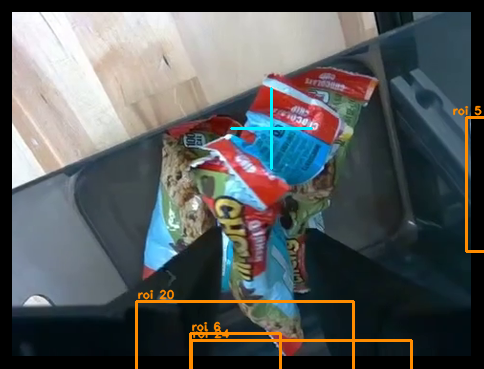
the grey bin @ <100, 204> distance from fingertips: 0.099 m
